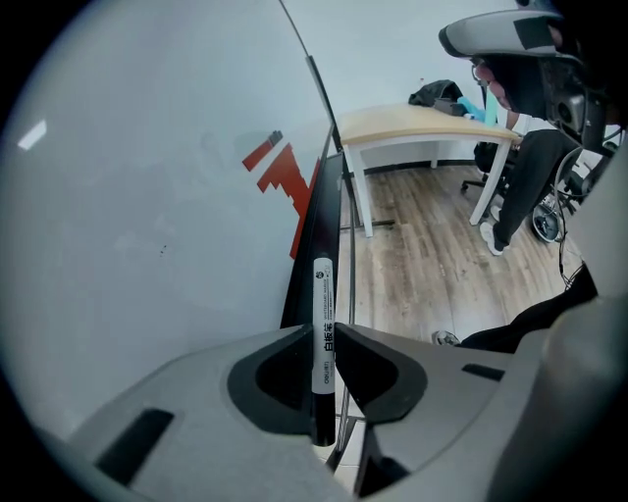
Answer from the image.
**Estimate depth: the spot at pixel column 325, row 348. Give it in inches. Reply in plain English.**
The spot at pixel column 325, row 348 is at a depth of 4 inches.

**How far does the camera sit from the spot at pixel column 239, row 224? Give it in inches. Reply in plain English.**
The distance between the lens and the spot at pixel column 239, row 224 is 4 inches.

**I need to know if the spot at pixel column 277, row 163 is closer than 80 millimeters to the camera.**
no

